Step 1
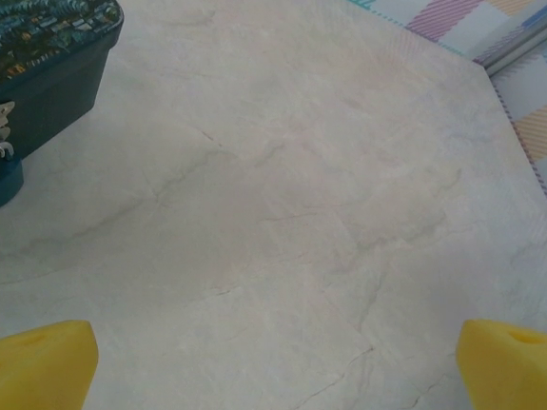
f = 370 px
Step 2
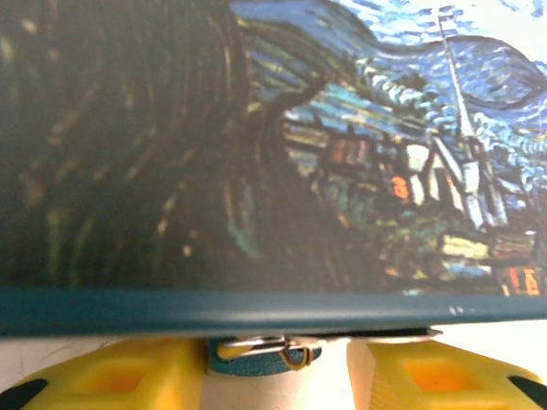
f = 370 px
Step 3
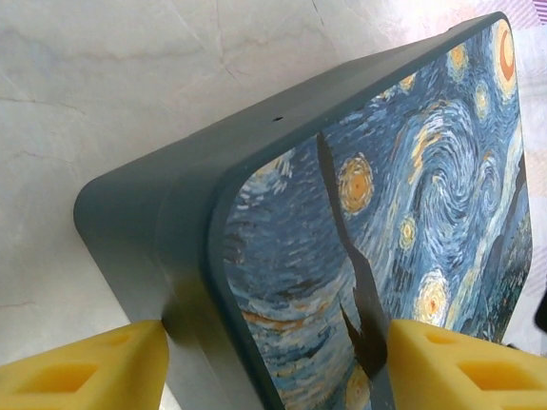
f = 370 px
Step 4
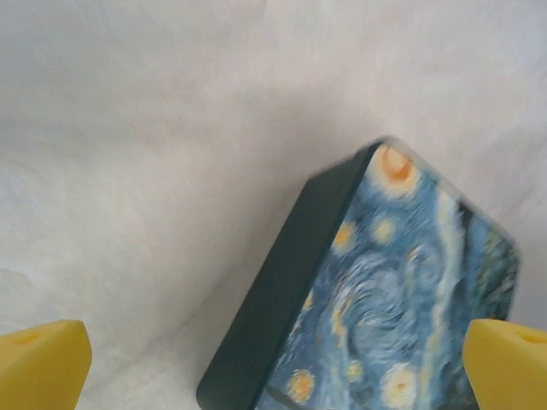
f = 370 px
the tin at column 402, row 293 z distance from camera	18.9 centimetres
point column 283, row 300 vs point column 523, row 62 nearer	Point column 283, row 300
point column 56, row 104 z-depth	20.8 centimetres
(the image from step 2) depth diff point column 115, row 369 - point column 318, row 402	-3.8 centimetres
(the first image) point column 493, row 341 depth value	8.0 centimetres
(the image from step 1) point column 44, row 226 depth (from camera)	19.5 centimetres
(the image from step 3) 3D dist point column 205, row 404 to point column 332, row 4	19.0 centimetres
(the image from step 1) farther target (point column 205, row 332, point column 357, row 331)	Point column 357, row 331
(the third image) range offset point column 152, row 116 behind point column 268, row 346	6.2 centimetres
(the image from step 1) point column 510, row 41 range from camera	68.9 centimetres
